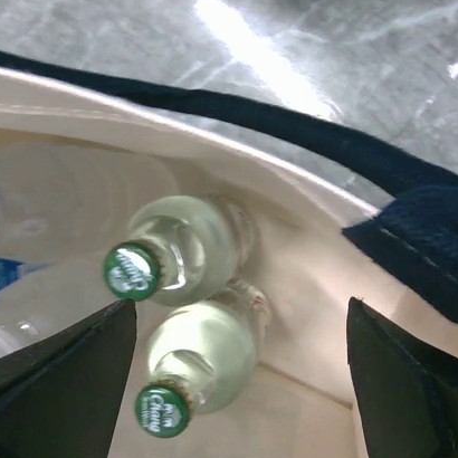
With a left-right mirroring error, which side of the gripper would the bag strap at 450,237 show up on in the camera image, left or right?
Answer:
left
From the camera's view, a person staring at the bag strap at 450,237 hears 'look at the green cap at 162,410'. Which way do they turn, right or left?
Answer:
left
